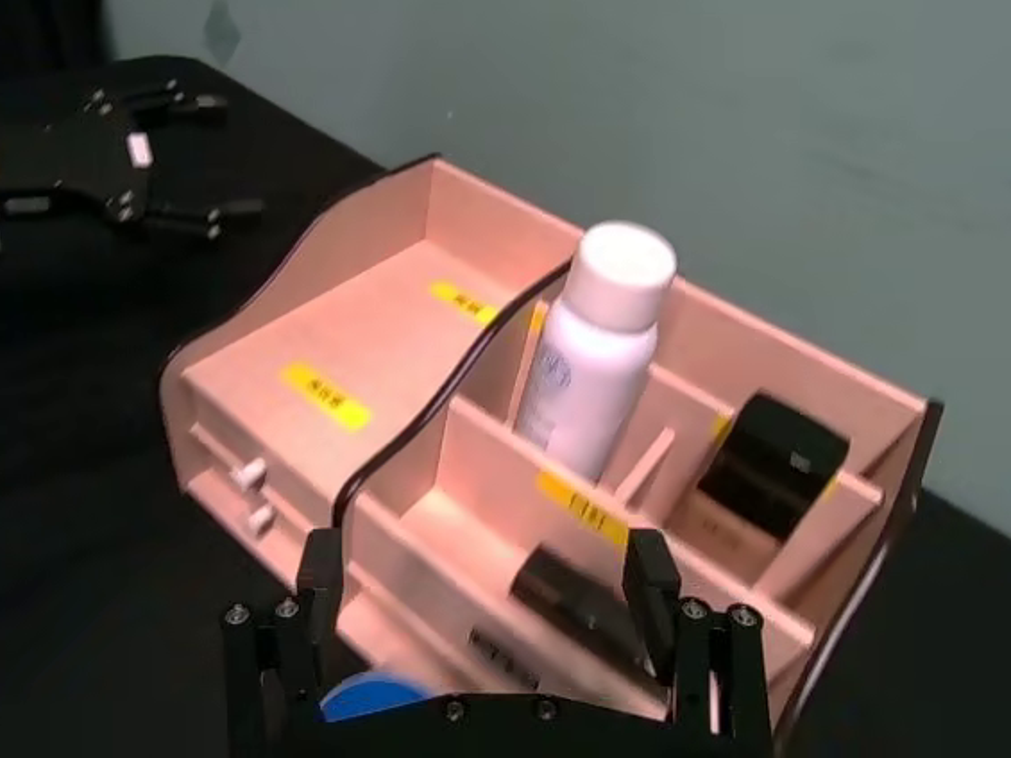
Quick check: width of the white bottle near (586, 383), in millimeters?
Approximately 40 mm.
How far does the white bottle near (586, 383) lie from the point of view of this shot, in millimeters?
262 mm, roughly.
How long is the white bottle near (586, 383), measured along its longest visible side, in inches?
Around 4.0 in, longest side.
